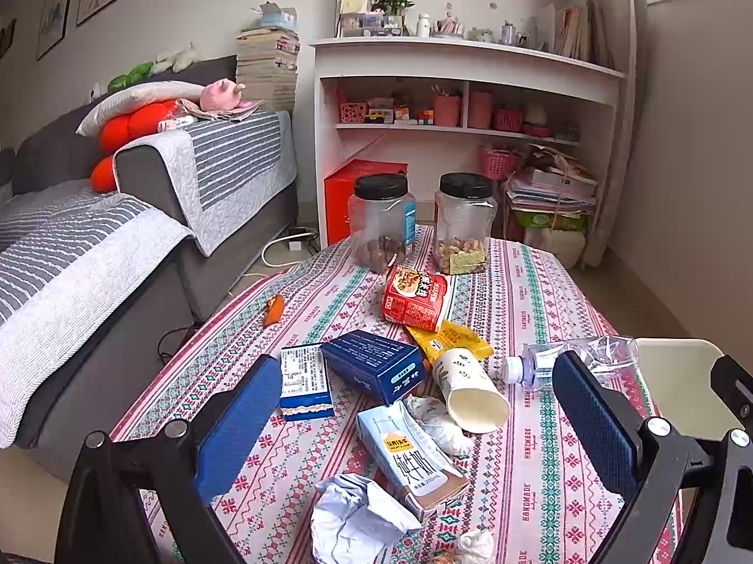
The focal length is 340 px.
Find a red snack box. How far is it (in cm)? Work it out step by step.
Position in the image: (417, 299)
Opposite edges: (383, 291), (442, 305)
Span in pixels = sqrt((442 - 383)^2 + (305 - 291)^2) = 61 px
Physical span ≈ 8.4 cm
Distance from the camera = focal length * physical span / span in pixels = 340 * 8.4 / 61 = 46.8 cm
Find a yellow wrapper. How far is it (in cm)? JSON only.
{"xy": [449, 340], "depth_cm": 43.6}
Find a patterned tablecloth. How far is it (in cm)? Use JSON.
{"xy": [539, 454], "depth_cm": 29.1}
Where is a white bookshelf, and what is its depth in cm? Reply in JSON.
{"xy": [463, 95], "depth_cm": 113.6}
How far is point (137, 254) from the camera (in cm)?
47.1
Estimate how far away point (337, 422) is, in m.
0.323
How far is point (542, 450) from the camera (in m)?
0.295
